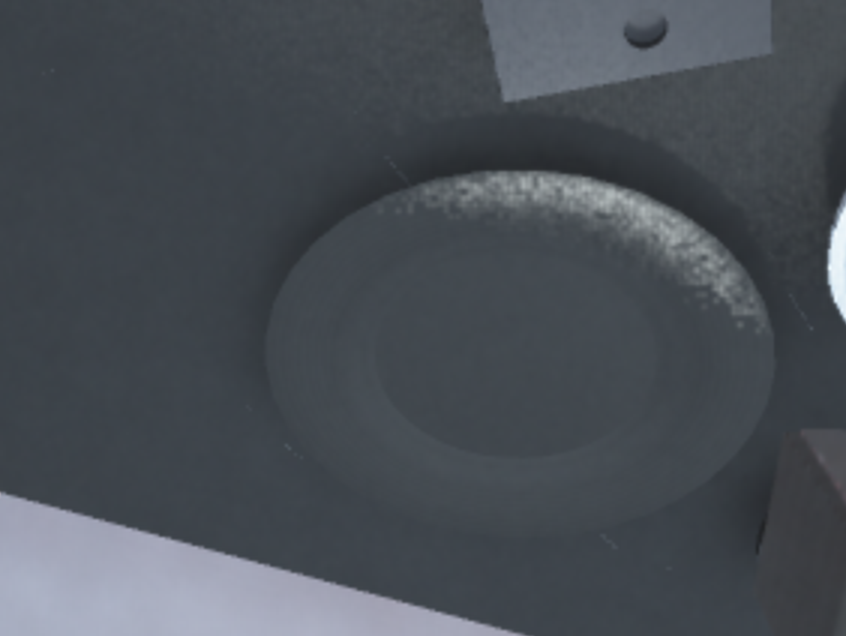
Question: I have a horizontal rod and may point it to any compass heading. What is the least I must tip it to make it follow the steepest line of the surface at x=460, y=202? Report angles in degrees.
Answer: 10

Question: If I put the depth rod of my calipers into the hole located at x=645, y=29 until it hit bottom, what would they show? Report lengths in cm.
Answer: 0.4

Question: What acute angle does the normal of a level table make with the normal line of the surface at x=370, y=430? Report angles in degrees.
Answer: 17

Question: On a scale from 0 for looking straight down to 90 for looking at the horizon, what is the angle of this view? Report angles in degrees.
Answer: 41

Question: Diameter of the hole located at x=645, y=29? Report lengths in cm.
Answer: 1.2

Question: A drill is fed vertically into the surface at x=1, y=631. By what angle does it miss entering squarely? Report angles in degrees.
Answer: 90

